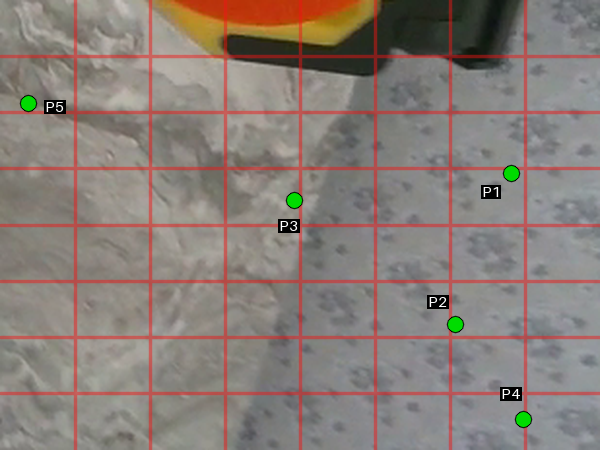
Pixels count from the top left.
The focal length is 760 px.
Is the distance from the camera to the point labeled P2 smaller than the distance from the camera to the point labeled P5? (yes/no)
no
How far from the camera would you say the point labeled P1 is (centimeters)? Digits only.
74
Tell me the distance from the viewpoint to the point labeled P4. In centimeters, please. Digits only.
73
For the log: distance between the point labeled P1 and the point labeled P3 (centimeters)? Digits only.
21
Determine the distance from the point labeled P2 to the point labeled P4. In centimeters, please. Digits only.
10
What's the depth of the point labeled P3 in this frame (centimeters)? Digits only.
73
